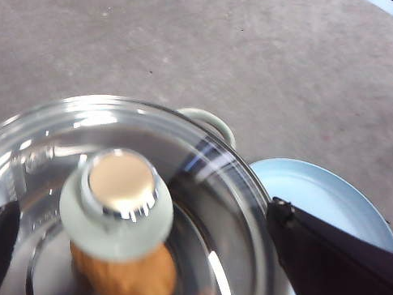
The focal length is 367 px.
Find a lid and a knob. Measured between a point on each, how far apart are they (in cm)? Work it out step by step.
Lid: at (99, 210), depth: about 21.0 cm
Knob: at (116, 204), depth: about 20.8 cm
Gap across the image: about 1.0 cm
Depth gap = 21.0 - 20.8 = 0.2 cm
Straight-line distance = sqrt(gap across the image^2 + depth gap^2) = sqrt(1.0^2 + 0.2^2) = 1.0 cm
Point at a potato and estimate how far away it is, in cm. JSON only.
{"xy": [127, 283], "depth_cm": 27.2}
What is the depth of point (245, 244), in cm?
28.7
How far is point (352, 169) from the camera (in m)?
0.508
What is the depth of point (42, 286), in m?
0.320
